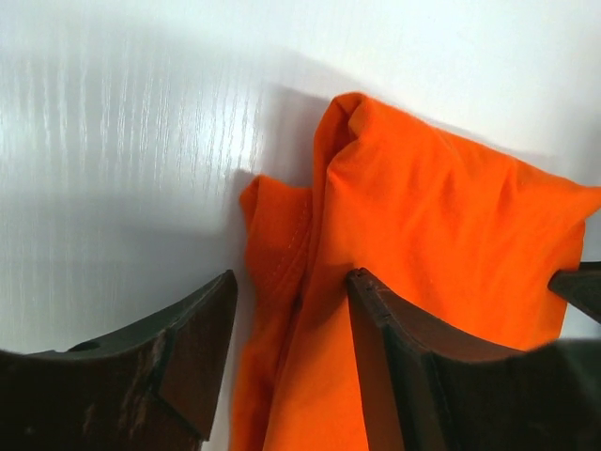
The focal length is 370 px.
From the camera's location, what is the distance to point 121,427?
0.06 m

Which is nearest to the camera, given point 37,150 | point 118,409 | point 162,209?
point 118,409

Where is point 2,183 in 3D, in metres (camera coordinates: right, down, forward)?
(-0.085, -0.013, 0.103)

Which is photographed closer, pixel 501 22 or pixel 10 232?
pixel 10 232

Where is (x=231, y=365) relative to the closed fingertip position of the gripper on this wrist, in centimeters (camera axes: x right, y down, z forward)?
(-2.4, 3.9, 0.7)

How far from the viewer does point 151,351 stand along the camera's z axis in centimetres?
7.4

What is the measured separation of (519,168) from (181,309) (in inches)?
7.32

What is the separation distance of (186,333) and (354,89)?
0.12 m

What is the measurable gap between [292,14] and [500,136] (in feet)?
0.49

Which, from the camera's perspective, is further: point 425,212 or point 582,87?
point 582,87

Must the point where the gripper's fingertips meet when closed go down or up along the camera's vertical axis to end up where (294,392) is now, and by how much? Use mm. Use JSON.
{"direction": "down", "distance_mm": 45}

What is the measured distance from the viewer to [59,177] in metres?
0.11

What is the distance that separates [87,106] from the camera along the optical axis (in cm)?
10.8

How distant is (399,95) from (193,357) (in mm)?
140

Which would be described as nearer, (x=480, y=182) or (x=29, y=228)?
(x=29, y=228)

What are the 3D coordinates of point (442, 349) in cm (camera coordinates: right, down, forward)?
(2.5, 2.2, 6.7)

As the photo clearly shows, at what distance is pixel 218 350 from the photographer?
130mm

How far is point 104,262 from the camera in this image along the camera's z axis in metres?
0.12

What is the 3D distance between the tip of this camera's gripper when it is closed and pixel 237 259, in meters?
0.02

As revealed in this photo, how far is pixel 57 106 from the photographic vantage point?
4.12 inches

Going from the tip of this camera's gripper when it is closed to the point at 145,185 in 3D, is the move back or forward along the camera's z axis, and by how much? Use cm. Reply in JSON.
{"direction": "back", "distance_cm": 2.7}

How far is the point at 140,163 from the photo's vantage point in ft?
0.39

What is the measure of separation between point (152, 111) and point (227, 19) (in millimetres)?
40

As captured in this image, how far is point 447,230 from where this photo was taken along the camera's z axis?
0.17 m

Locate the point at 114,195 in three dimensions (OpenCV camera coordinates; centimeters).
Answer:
(-6.1, -1.1, 11.8)

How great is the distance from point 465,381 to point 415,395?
0.02 meters

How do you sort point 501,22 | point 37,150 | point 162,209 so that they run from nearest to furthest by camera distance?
point 37,150 < point 162,209 < point 501,22
